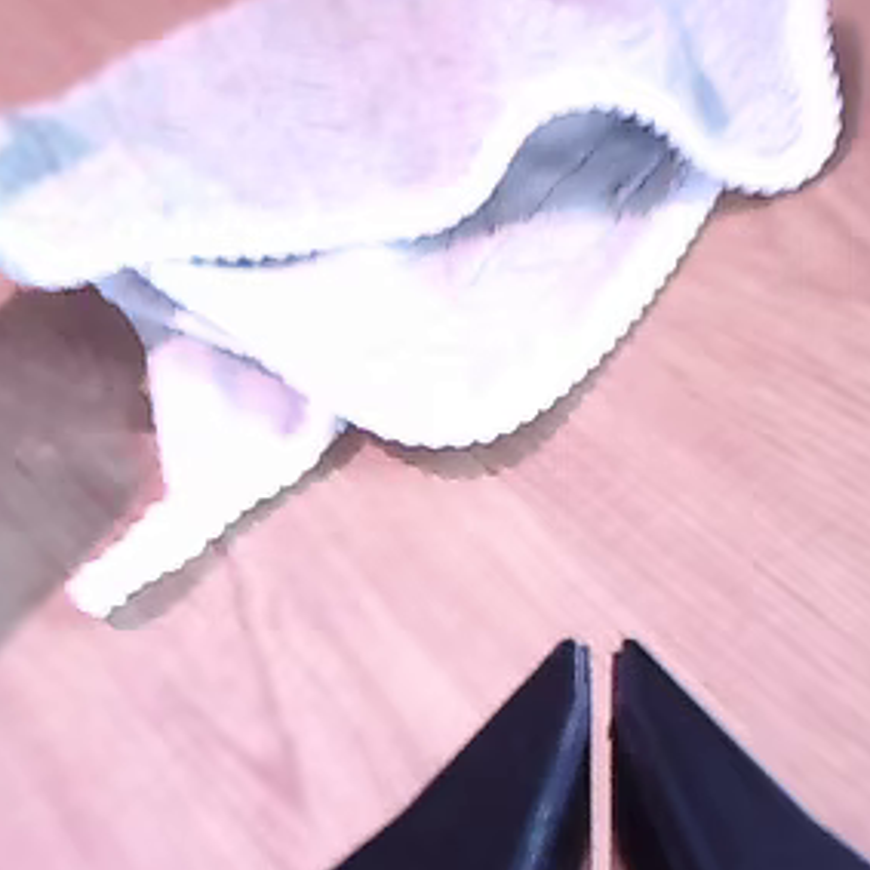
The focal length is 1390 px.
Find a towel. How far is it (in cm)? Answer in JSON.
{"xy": [388, 192], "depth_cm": 37.5}
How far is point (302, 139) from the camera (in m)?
0.386
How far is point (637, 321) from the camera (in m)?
0.355
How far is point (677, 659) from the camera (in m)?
0.294
